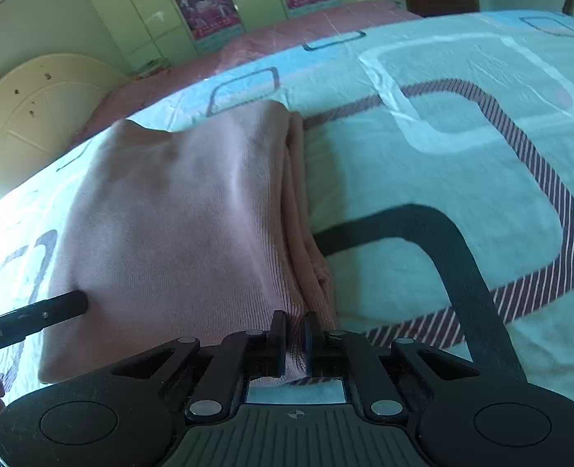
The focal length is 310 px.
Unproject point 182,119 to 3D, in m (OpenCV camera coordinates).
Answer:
(-0.154, -0.168, 0.412)

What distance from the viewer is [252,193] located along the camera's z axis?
0.600 feet

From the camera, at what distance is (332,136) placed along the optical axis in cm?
27.5

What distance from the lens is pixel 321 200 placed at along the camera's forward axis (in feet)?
0.769

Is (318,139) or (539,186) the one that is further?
(318,139)

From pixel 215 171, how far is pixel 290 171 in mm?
56

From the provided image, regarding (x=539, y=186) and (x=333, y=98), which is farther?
(x=333, y=98)

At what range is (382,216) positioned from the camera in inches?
8.10

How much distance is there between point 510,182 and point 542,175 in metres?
0.033

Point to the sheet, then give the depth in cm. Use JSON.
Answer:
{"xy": [461, 157], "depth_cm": 21.1}

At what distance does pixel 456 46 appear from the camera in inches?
12.45

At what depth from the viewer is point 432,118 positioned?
0.810ft

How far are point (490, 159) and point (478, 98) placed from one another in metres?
0.095

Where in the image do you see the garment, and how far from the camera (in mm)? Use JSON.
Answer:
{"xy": [165, 215], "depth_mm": 203}

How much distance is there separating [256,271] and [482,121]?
0.238 metres

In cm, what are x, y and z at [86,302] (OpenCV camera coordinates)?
(-13.2, 4.4, 16.8)

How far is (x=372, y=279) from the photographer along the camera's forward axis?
0.181m

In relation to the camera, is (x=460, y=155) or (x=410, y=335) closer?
(x=410, y=335)

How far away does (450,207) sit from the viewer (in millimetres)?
191
